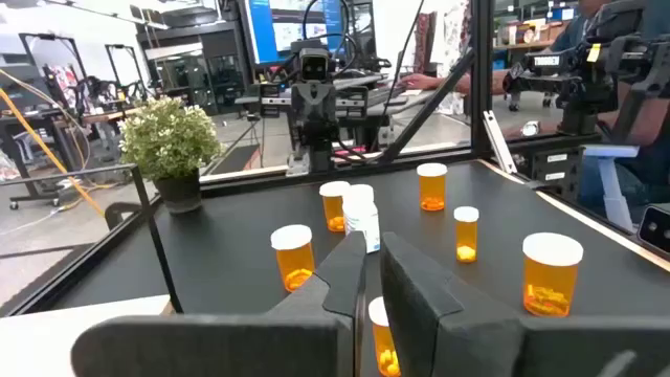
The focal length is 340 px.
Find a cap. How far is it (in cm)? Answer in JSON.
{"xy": [291, 236], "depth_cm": 38.1}
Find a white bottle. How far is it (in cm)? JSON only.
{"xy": [359, 208], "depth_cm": 43.1}
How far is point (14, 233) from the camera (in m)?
3.176
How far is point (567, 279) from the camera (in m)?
0.289
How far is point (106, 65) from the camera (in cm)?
478.6
